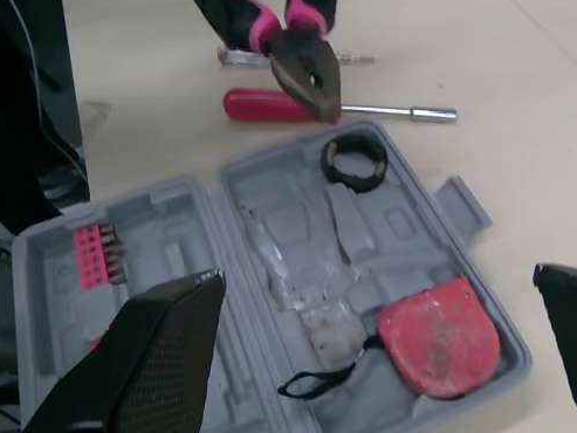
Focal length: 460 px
How wide should I open the fingers to get around the black tape roll? A rough figure will do.
Answer: approx. 5 cm
Range to the black tape roll? A rough figure will do.
Answer: approx. 32 cm
